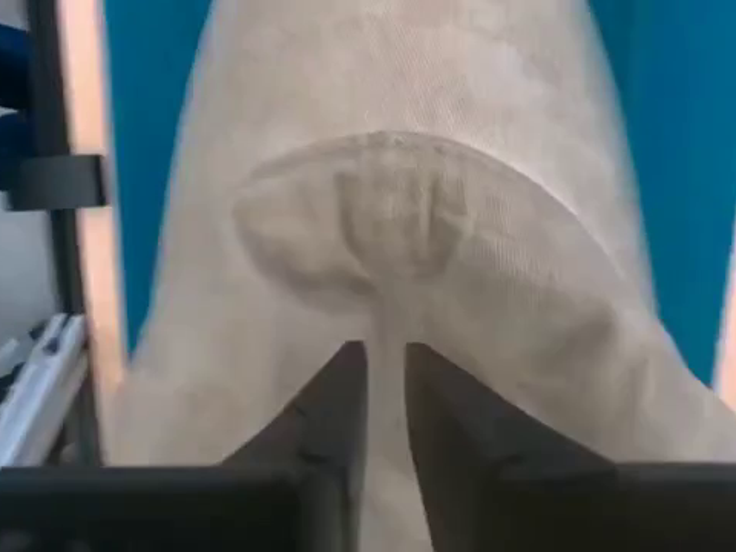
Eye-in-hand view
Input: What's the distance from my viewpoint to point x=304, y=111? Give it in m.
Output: About 0.127 metres.
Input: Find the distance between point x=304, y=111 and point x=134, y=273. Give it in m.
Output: About 0.161 metres.
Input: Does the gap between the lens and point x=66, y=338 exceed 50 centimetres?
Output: No.
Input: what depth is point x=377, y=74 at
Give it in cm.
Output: About 12.3 centimetres.
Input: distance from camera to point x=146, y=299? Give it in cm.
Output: About 24.7 centimetres.
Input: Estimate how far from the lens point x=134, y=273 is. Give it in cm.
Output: About 24.5 centimetres.
